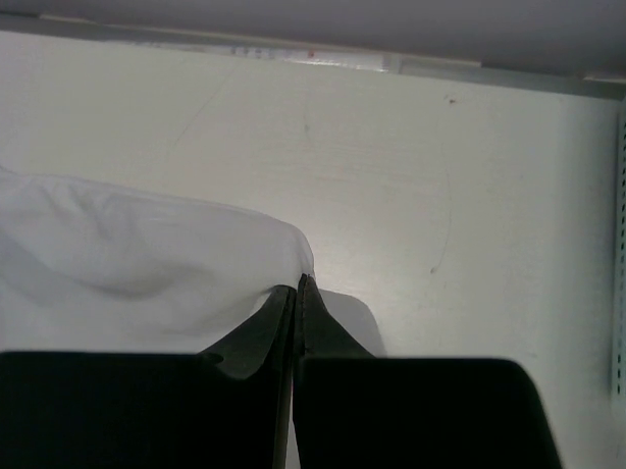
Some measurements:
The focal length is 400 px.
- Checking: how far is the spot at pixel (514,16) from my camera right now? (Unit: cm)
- 33.8 centimetres
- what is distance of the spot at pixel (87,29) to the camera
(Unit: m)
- 0.415 metres
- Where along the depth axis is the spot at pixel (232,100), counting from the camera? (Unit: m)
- 0.370 metres
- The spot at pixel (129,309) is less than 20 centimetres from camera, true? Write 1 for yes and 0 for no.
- 0
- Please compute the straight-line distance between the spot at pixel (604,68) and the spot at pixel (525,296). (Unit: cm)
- 23.5 centimetres
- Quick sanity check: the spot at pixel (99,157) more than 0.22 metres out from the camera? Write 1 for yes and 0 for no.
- 1
